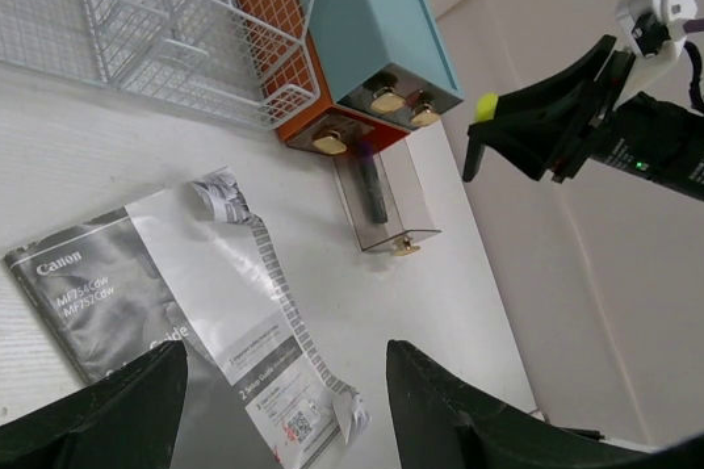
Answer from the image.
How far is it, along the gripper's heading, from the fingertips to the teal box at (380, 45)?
The axial distance from the jaws to the teal box is 0.385 m.
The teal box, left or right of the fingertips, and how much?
The lateral offset of the teal box from the gripper fingertips is 0.077 m to the right.
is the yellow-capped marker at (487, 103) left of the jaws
no
